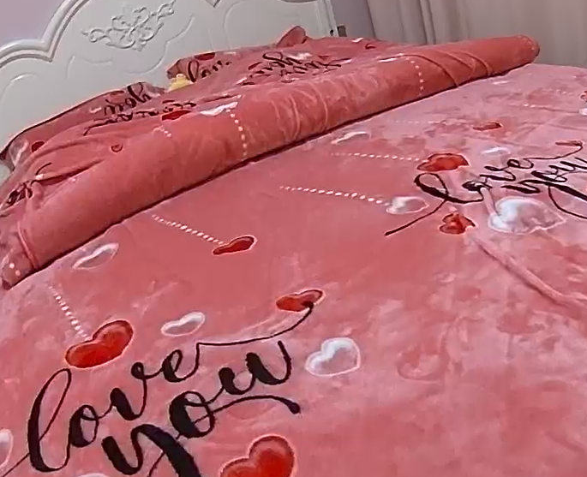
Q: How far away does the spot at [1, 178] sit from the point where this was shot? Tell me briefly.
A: The spot at [1, 178] is at a depth of 1.87 m.
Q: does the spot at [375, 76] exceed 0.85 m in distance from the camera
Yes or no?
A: yes
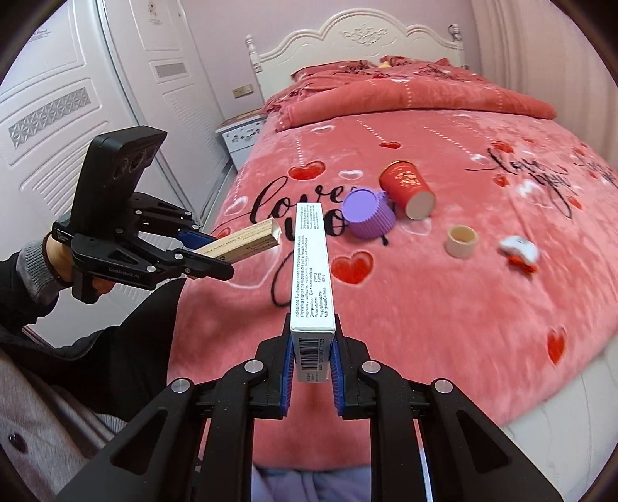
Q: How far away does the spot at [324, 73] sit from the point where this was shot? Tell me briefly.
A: The spot at [324, 73] is at a depth of 1.02 m.
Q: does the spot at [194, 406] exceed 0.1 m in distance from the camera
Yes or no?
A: no
